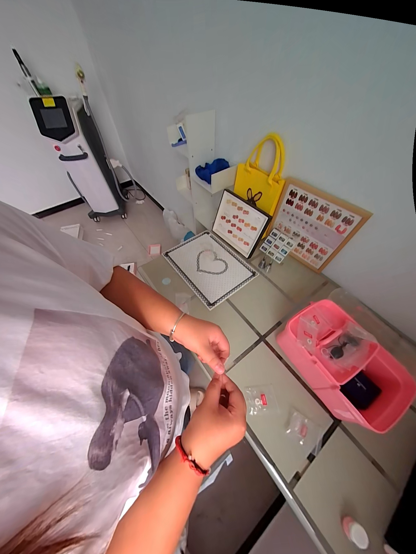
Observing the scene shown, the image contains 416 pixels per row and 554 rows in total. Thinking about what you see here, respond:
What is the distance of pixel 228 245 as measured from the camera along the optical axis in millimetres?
934

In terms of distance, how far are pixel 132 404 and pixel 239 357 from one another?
1.536 feet

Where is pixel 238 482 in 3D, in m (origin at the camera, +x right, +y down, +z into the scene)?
(0.160, 1.098, 0.934)

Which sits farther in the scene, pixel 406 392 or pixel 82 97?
pixel 82 97

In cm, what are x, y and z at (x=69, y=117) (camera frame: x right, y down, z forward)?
(-116.6, -134.8, 147.2)

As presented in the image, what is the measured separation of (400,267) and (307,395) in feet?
1.936

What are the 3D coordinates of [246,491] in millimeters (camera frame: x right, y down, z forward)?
(201, 1116, 909)

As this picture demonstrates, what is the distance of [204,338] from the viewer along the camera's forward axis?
335mm

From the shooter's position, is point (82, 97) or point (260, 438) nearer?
point (260, 438)

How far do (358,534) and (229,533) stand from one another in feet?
2.694

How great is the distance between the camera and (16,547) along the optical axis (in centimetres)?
10.5

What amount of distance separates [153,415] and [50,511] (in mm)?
160

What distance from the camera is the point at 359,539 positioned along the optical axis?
377 mm

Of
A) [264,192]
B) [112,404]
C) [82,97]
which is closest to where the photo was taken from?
[112,404]

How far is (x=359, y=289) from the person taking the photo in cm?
76.3

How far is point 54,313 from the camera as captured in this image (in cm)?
17.9

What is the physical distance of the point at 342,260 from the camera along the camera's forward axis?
0.761 metres

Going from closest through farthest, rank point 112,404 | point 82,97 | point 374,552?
point 112,404, point 374,552, point 82,97

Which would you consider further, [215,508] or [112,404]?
[215,508]

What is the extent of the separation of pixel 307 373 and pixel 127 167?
2705 millimetres

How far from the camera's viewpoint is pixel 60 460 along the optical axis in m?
0.140

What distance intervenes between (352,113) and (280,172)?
9.71 inches

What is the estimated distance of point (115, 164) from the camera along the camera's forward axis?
1.858 metres
